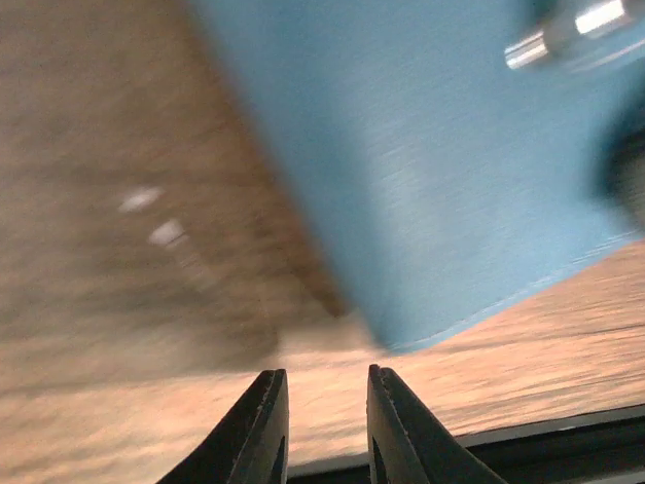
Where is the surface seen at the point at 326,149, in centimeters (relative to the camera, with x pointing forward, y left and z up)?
(7.7, -0.1, 1.8)

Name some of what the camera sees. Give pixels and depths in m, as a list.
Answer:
- holder (435,170): 0.081 m
- silver snap (569,31): 0.074 m

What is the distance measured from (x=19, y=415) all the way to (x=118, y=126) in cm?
7.7

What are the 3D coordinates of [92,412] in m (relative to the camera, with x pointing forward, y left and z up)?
(0.101, 0.058, -0.043)

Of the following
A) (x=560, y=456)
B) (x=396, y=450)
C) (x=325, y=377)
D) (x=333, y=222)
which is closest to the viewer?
(x=396, y=450)

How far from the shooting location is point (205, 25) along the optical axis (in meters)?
0.065

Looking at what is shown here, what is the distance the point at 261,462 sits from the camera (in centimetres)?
6.4

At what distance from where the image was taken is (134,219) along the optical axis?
0.079 m

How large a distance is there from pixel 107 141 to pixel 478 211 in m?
0.072

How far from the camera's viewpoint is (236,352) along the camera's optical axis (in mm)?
100

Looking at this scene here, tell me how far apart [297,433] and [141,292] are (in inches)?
2.56

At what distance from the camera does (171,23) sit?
0.064 metres

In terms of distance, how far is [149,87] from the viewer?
68 mm

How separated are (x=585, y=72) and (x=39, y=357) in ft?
0.425

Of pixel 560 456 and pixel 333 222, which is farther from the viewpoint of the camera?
pixel 560 456

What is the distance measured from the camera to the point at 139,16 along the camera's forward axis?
63mm

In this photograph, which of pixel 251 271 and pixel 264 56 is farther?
pixel 251 271

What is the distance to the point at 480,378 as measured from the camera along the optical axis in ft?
0.404
